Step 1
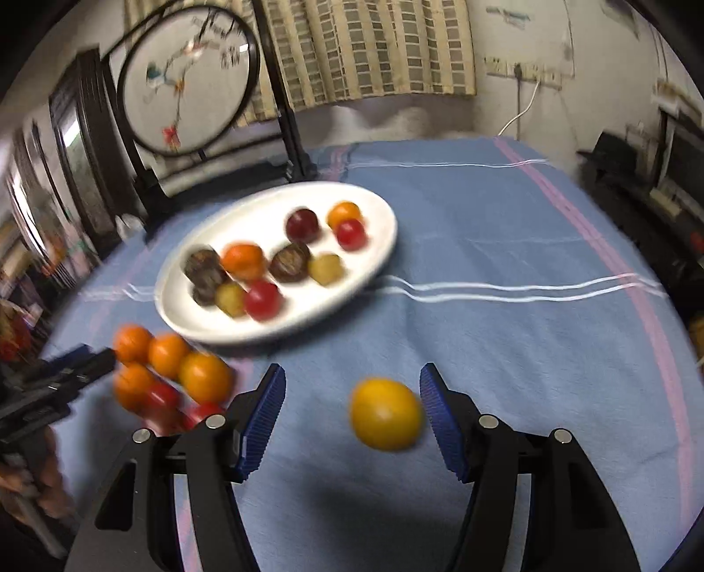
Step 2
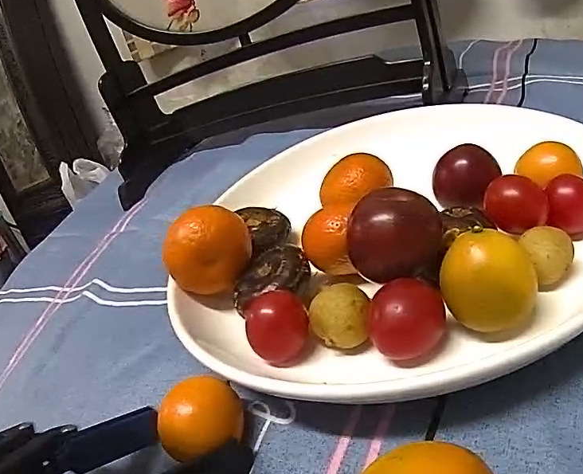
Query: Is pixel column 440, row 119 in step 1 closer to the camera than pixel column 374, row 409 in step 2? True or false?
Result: false
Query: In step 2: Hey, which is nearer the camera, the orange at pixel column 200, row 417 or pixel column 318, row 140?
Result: the orange at pixel column 200, row 417
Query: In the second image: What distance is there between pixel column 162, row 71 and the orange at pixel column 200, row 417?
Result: 142.5 cm
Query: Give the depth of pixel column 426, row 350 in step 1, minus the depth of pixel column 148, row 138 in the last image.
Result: -38.9 cm
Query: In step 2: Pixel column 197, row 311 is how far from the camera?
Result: 24.5 cm
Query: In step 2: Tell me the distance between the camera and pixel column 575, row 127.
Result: 25.8 cm
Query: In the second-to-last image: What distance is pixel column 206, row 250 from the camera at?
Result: 26.6 cm
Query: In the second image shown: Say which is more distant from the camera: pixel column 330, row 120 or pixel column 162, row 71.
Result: pixel column 162, row 71
